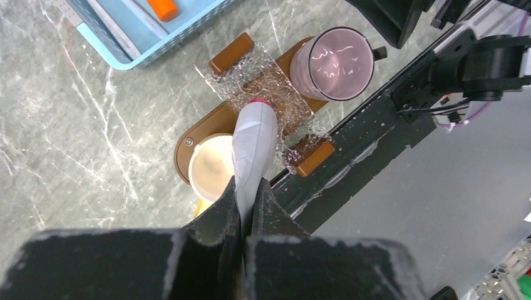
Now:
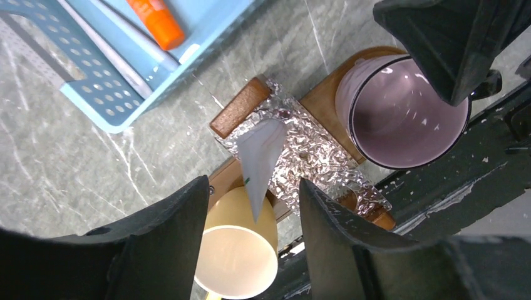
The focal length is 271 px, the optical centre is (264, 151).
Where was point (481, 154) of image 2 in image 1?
[380, 120]
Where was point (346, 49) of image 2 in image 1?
[294, 39]
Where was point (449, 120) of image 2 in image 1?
[363, 72]
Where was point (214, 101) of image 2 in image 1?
[194, 69]
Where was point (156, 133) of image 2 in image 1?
[139, 93]
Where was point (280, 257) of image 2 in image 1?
hidden
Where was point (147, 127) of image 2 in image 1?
[131, 87]
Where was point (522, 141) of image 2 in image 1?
[401, 110]
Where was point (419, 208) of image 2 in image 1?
[346, 161]
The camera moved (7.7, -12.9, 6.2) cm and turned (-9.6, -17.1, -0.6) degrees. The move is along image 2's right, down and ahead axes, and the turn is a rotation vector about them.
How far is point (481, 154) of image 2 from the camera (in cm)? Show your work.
Same point in image 1: (380, 120)
Lens distortion: small
Corrected for the turn = (380, 120) rotated by (9.6, 17.1, 0.6) degrees = (502, 63)
Shift in y = 63 - 154 = -91 px
Pixels from centre = 63 - 151 = -88 px
Depth = (focal length × move down - pixels from centre × move ahead) / shift = (271 × (-12.9) - (-88) × 6.2) / (-91) = (-3495.9 - (-545.6)) / (-91) = -2950.3 / (-91) = 32.4 cm
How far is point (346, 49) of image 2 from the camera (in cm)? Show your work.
Same point in image 1: (294, 39)
Lens distortion: small
Corrected for the turn = (294, 39) rotated by (9.6, 17.1, 0.6) degrees = (391, -31)
Shift in y = -31 - 49 = -80 px
Pixels from centre = -31 - 151 = -182 px
Depth = (focal length × move down - pixels from centre × move ahead) / shift = (271 × (-12.9) - (-182) × 6.2) / (-80) = (-3495.9 - (-1128.4)) / (-80) = -2367.5 / (-80) = 29.6 cm
